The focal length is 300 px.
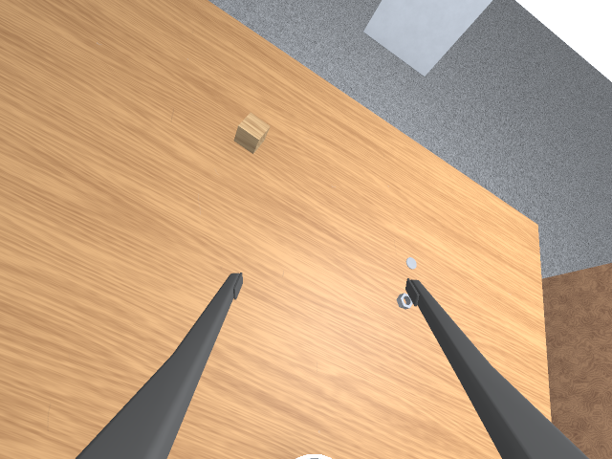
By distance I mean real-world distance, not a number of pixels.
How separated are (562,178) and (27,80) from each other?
9.495 feet

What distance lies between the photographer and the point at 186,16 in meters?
0.486

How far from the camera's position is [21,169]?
312 mm

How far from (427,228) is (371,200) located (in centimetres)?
11.6

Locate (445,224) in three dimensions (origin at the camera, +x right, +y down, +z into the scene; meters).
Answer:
(0.250, -0.009, 0.541)

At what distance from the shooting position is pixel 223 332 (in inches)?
12.94

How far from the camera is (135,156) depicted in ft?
1.198

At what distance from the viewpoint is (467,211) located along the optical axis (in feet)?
1.901

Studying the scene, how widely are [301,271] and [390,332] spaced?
0.491 ft

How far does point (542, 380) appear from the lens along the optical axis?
48.9cm

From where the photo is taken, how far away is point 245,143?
0.425 meters

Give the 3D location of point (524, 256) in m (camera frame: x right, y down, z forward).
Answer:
(0.433, 0.054, 0.597)

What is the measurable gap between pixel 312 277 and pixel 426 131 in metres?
1.650

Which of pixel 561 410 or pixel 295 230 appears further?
pixel 561 410

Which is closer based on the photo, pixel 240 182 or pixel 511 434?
pixel 511 434

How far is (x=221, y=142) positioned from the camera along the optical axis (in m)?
0.421

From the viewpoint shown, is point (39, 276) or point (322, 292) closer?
point (39, 276)

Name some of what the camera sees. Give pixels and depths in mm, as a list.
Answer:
- nut [403, 303]: 425 mm
- cube [251, 133]: 406 mm
- coin [411, 263]: 471 mm
